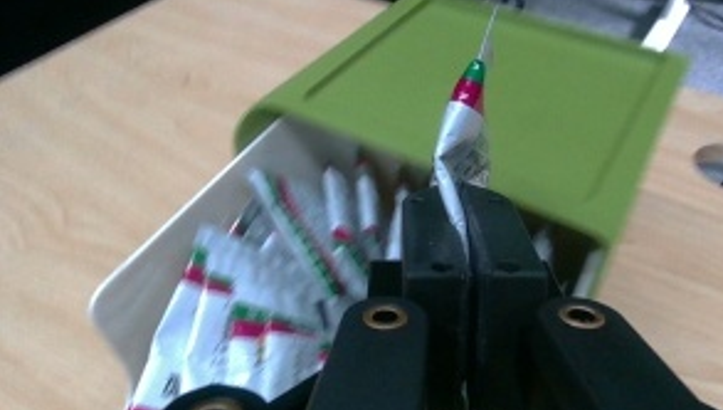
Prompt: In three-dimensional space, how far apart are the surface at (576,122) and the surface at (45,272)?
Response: 30.6 centimetres

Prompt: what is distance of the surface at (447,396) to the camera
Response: 8.0 centimetres

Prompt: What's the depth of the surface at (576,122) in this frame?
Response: 19.6 centimetres

